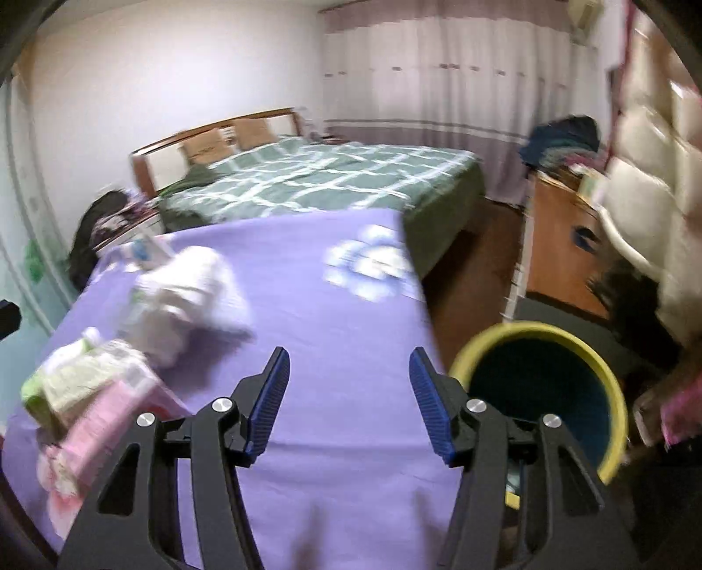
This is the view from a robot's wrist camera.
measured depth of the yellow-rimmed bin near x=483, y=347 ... 0.263 m.
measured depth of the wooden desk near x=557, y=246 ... 0.658 m.
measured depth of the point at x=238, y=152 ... 2.100 m.
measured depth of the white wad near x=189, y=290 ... 0.201 m.
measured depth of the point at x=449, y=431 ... 0.066 m.
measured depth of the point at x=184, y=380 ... 0.203 m.
